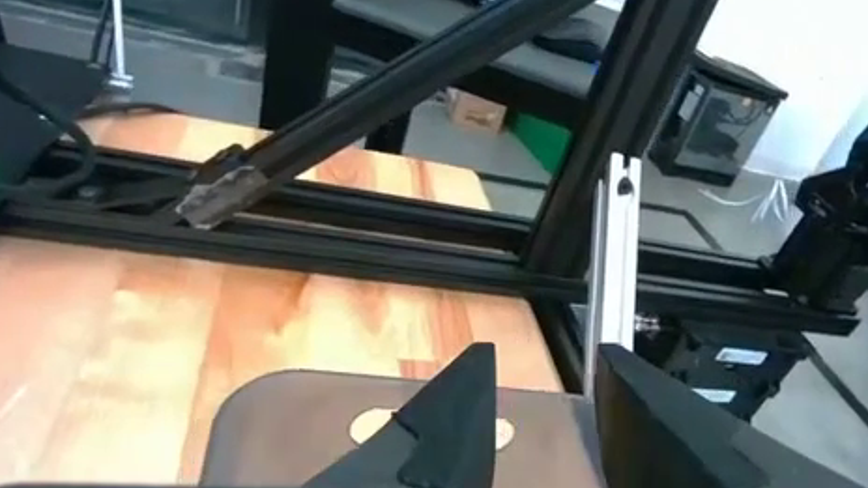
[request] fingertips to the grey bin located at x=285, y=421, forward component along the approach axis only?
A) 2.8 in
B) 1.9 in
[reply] B) 1.9 in
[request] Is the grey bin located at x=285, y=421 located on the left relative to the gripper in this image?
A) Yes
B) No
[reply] A) Yes
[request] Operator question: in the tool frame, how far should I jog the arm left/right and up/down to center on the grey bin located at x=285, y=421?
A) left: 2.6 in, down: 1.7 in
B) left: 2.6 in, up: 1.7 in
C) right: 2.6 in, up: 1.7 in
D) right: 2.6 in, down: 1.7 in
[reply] A) left: 2.6 in, down: 1.7 in
